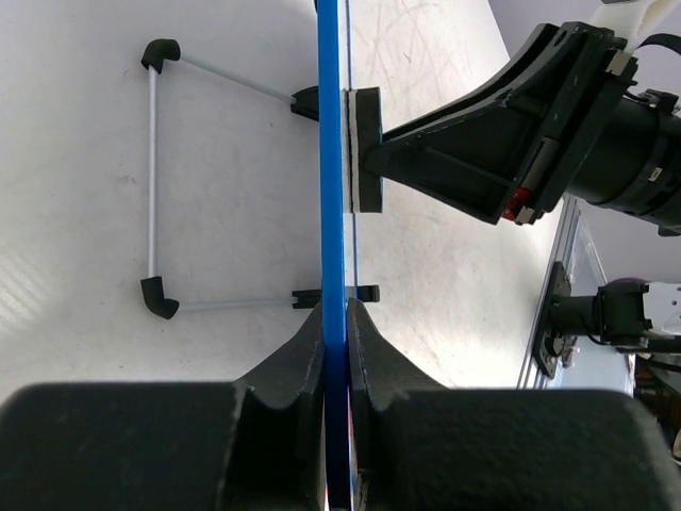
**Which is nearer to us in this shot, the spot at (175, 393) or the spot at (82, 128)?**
The spot at (175, 393)

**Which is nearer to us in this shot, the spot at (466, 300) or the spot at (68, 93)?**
The spot at (68, 93)

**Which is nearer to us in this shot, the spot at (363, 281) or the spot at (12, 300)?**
The spot at (12, 300)

